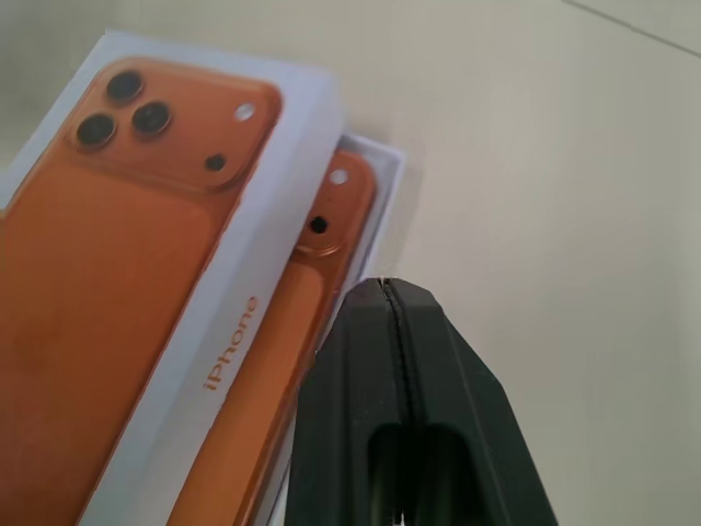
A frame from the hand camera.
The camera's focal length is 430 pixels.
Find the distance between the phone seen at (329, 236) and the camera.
13.8 centimetres

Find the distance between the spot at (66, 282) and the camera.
10.6 centimetres

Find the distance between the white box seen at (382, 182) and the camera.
14.8 centimetres

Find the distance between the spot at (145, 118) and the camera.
11.9 centimetres

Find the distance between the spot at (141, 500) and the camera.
10.1 centimetres

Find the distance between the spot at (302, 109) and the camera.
12.1 centimetres

